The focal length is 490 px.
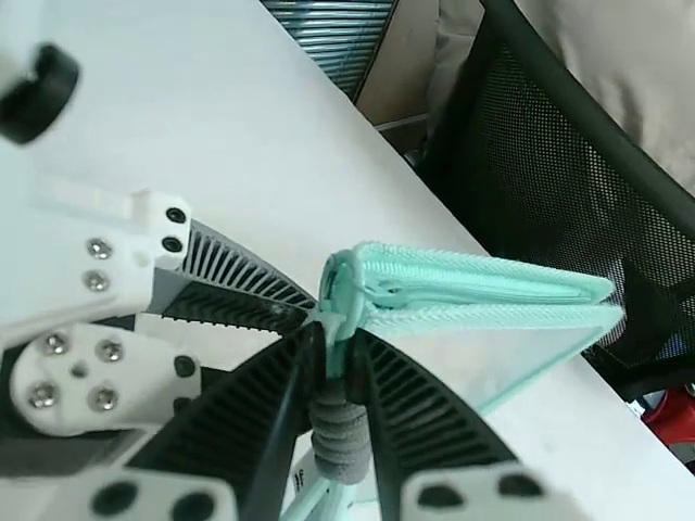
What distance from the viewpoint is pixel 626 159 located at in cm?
44.2

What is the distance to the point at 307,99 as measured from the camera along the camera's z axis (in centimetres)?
49.1

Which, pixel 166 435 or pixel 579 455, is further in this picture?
pixel 579 455

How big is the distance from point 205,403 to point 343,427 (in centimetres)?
4.9

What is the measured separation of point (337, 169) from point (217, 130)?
0.110 metres

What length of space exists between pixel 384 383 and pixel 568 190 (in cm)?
46.1

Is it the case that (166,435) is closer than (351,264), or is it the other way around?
(166,435)

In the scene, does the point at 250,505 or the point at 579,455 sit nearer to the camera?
the point at 250,505

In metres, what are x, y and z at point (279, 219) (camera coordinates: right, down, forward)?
(-0.066, -0.033, 0.394)

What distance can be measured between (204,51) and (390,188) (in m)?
0.215

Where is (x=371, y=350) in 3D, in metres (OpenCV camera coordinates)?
(0.003, 0.022, 0.119)

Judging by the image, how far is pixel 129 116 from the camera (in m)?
0.379

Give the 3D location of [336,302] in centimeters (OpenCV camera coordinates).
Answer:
(-0.7, 1.2, 13.6)

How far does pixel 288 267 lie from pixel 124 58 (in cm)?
22.5

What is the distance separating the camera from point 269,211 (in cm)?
39.3

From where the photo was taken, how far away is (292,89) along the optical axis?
1.601ft

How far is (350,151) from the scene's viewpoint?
47.9cm

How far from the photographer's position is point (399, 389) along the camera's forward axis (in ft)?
0.339

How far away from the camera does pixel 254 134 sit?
431 mm

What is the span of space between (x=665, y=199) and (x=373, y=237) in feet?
0.855

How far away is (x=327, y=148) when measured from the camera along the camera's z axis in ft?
1.530

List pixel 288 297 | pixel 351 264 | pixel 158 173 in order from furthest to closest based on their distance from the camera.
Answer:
pixel 158 173 → pixel 288 297 → pixel 351 264

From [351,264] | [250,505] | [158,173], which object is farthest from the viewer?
[158,173]
